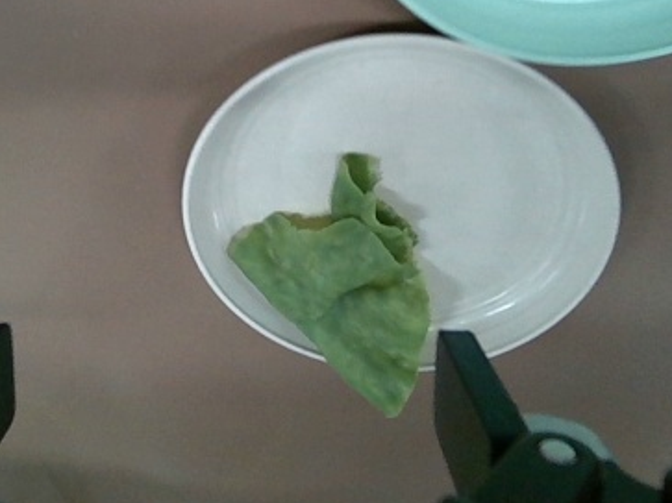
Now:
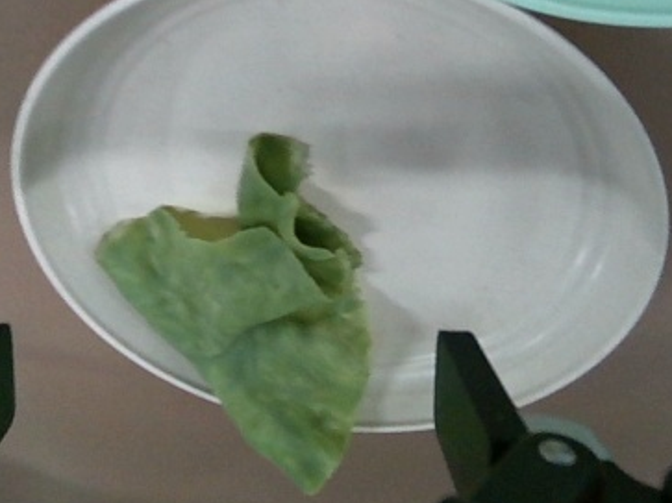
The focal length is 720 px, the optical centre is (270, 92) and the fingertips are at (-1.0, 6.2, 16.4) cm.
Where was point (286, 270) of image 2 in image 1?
[369, 247]
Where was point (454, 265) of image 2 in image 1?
[482, 238]
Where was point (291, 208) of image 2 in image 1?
[371, 201]
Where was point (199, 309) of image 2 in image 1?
[305, 285]
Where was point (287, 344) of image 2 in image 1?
[369, 304]
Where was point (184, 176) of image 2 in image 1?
[292, 188]
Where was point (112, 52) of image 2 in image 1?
[248, 107]
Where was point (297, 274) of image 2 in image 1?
[377, 249]
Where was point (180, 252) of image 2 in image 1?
[291, 243]
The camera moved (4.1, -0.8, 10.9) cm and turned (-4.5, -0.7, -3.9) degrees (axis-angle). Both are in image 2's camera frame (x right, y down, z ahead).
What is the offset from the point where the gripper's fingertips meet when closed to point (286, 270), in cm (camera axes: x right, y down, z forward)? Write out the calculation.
Same point in image 1: (369, 247)
Lens distortion: small
With the camera's turn undone = (369, 247) rotated by (4.5, 0.7, 3.9) degrees = (368, 195)
Parallax in x = 368 - 286 = 82 px
Pixels from centre = 368 - 270 = 98 px
Depth = (focal length * move right - pixels from centre * move ahead) / parallax = (720 * 4.1 - 98 * 10.9) / 82 = (2952 - 1068.2) / 82 = 1883.8 / 82 = 23.0 cm
Right of the camera = (x - centre x) * depth / focal length = (286 - 270) * 23.0 / 720 = 0.5 cm
Down from the camera = (y - centre y) * depth / focal length = (270 - 92) * 23.0 / 720 = 5.7 cm
From the fingertips = (right, down, depth) - fingertips = (0.5, 5.7, 23.0) - (-1.0, 6.2, 16.4) = (1.5, -0.5, 6.6) cm
Between the fingers? no
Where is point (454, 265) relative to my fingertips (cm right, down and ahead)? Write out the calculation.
Same point in image 1: (482, 238)
Lens distortion: small
With the camera's turn undone = (482, 238) rotated by (4.5, 0.7, 3.9) degrees = (480, 195)
Parallax in y = 195 - 265 = -70 px
Pixels from centre = 195 - 92 = 103 px
Depth = (focal length * move down - pixels from centre * move ahead) / parallax = (720 * (-0.8) - 103 * 10.9) / (-70) = (-576 - 1122.7) / (-70) = -1698.7 / (-70) = 24.3 cm
Right of the camera = (x - centre x) * depth / focal length = (454 - 270) * 24.3 / 720 = 6.2 cm
Down from the camera = (y - centre y) * depth / focal length = (265 - 92) * 24.3 / 720 = 5.8 cm
From the fingertips = (right, down, depth) - fingertips = (6.2, 5.8, 24.3) - (-1.0, 6.2, 16.4) = (7.2, -0.4, 7.9) cm
Between the fingers? no
